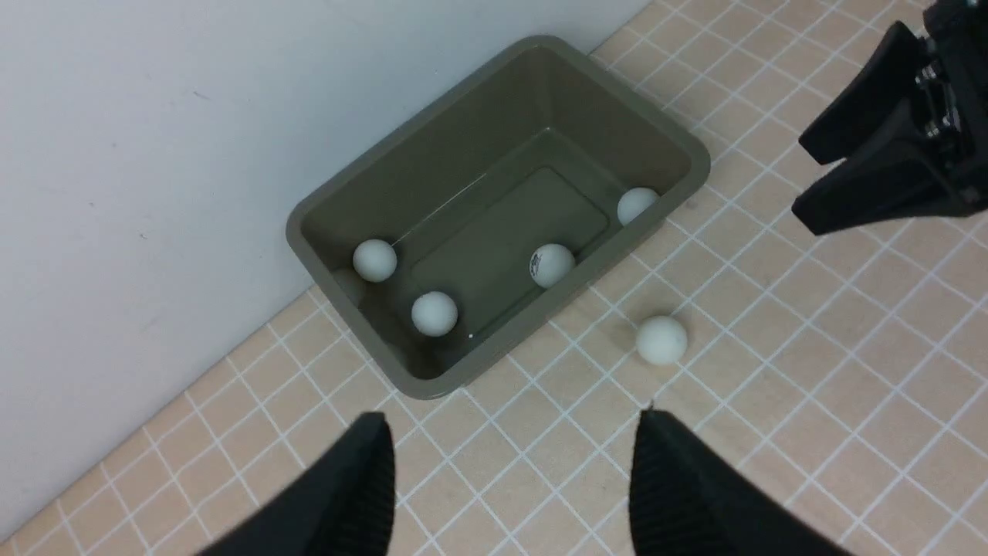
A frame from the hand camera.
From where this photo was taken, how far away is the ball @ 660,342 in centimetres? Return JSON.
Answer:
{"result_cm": 53.6}
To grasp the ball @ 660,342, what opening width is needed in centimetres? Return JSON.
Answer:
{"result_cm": 3.8}
